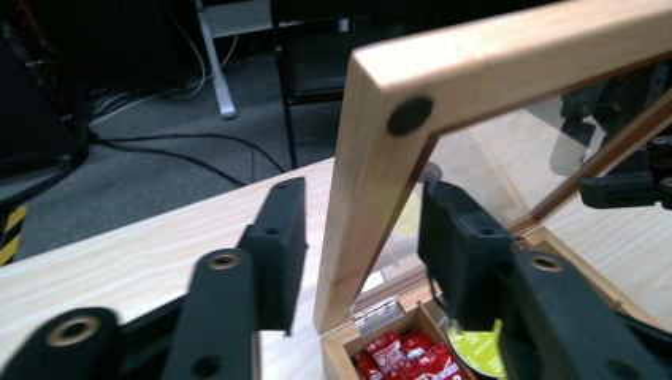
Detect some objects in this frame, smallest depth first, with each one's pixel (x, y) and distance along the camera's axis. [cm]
1. red candy: [416, 344]; 25.7 cm
2. red candy: [385, 350]; 26.0 cm

